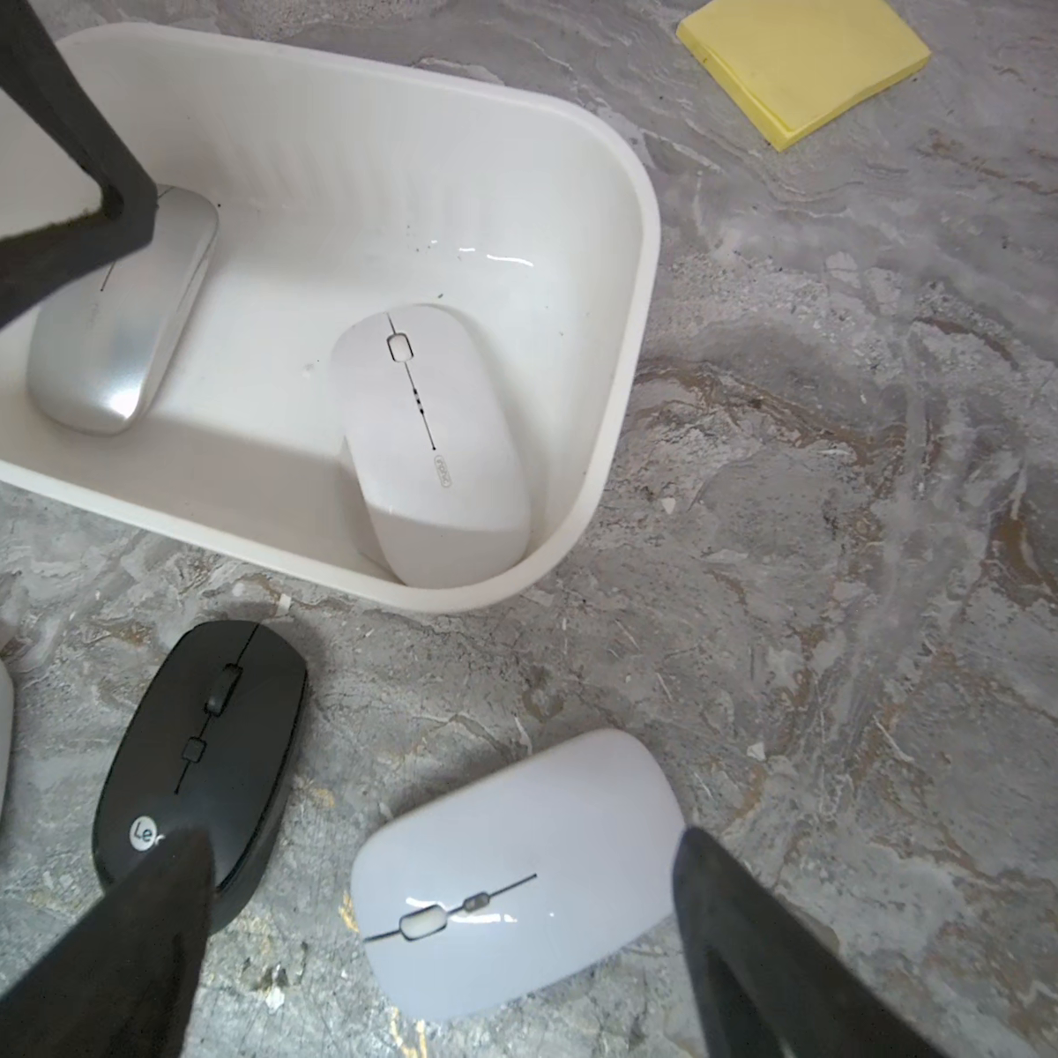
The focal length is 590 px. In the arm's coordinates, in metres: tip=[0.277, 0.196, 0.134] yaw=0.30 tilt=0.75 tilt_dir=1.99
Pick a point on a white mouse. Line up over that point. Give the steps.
White mouse: at (524, 861)
Where the gripper would land: (477, 781)
Gap right in the image ≈ 0.014 m
Gap up in the image ≈ -0.021 m
Image right, in the arm's axes = (cos(yaw), sin(yaw)) = (cos(0.30), sin(0.30)) = (0.955, 0.296)
Image up, in the arm's axes = (-sin(yaw), cos(yaw)) = (-0.296, 0.955)
Move = gap right × image right + gap up × image up = 0.014 × (0.955, 0.296) + (-0.021) × (-0.296, 0.955) = (0.020, -0.016) m
New position = tip + move = (0.277, 0.196) + (0.020, -0.016) = (0.297, 0.180) m
Length of the move = √(0.020² + (-0.016)²) = 0.026 m
Lined up before moving (within 0.02 m)? 0.026 ≥ 0.02, so no
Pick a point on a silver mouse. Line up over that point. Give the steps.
Silver mouse: at (125, 331)
Where the gripper would land: (477, 781)
Gap right in the image ≈ -0.145 m
Gap up in the image ≈ 0.160 m
Image right, in the arm's axes = (cos(yaw), sin(yaw)) = (cos(0.30), sin(0.30)) = (0.955, 0.296)
Image up, in the arm's axes = (-sin(yaw), cos(yaw)) = (-0.296, 0.955)
Move = gap right × image right + gap up × image up = -0.145 × (0.955, 0.296) + 0.160 × (-0.296, 0.955) = (-0.186, 0.110) m
New position = tip + move = (0.277, 0.196) + (-0.186, 0.110) = (0.091, 0.306) m
Length of the move = √((-0.186)² + 0.110²) = 0.216 m
Lined up before moving (within 0.02 m)? 0.216 ≥ 0.02, so no
